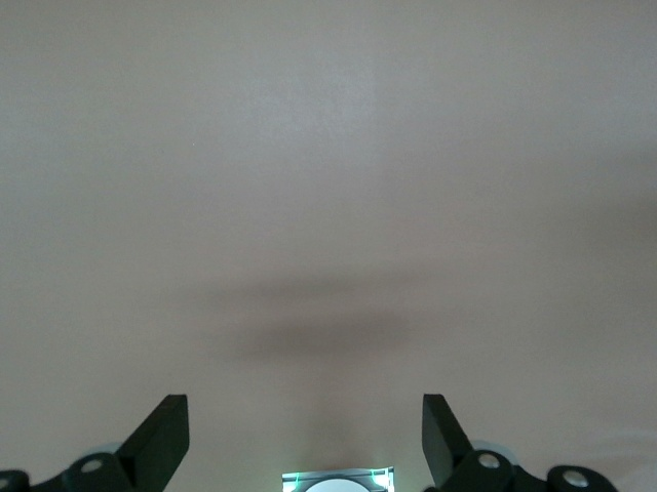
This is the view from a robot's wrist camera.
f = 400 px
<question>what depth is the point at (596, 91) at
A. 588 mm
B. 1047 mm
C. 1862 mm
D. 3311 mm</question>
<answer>A</answer>
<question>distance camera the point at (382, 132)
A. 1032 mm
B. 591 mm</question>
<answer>B</answer>
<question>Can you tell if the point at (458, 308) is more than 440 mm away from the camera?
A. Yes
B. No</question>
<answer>A</answer>
